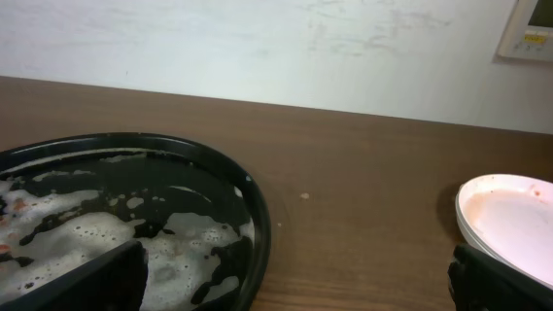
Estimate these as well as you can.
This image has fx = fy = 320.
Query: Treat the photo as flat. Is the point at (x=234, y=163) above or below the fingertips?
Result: above
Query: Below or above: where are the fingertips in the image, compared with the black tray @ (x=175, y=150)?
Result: below
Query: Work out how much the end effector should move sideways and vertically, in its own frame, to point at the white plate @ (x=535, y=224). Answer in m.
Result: right 0.282, then down 0.170
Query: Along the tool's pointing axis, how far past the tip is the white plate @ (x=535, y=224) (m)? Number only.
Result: 0.226
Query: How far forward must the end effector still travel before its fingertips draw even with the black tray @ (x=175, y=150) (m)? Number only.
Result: 0.314
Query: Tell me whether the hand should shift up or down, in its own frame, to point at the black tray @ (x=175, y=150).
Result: down
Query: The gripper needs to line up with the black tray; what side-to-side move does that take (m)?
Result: left 0.167
